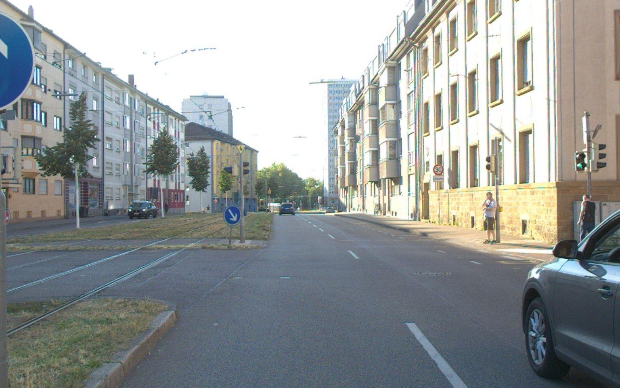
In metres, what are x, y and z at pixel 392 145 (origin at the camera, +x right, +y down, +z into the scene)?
(6.38, -3.60, 50.67)

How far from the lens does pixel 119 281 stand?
11723 mm

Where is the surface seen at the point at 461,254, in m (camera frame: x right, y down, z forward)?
(4.45, 1.68, 19.16)

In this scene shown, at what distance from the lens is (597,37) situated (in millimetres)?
22087

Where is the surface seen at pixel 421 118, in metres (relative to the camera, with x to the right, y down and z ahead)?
(7.23, -4.67, 42.24)

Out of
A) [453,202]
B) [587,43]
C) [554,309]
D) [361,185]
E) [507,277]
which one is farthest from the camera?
[361,185]

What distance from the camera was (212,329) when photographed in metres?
7.56

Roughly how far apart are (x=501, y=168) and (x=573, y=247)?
77.8 ft

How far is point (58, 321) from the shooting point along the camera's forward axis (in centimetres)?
775

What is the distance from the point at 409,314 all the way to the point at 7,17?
638 cm

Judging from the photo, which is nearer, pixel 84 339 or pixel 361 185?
pixel 84 339

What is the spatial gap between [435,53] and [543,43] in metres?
15.9

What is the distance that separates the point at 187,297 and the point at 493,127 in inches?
847

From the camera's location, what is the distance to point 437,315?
867 cm

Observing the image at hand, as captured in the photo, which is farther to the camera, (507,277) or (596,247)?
(507,277)

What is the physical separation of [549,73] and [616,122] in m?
2.73

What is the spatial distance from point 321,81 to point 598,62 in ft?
64.4

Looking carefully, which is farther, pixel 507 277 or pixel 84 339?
pixel 507 277

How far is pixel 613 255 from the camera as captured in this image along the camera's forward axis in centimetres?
512

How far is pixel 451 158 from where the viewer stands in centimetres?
3547

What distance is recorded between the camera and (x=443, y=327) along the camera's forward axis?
7.91 metres

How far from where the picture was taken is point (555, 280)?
5475 millimetres

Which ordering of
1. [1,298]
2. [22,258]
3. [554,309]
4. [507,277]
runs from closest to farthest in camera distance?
[554,309] → [1,298] → [507,277] → [22,258]
